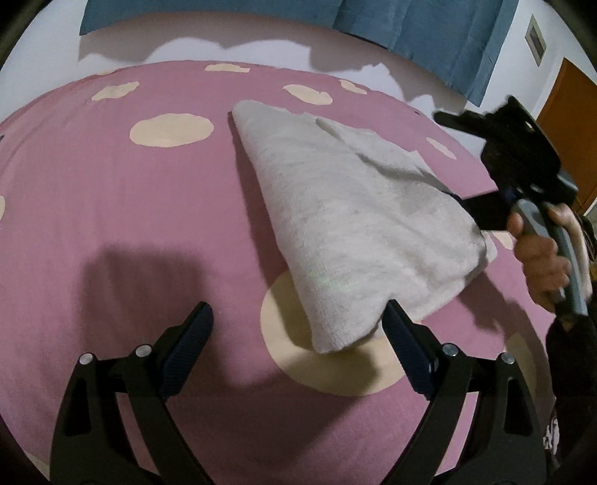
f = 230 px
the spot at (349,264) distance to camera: 11.2 cm
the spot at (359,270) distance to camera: 11.1 cm
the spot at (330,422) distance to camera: 9.1 cm
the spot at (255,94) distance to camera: 32.7 cm
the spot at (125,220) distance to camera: 13.0 cm
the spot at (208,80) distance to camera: 33.6 cm
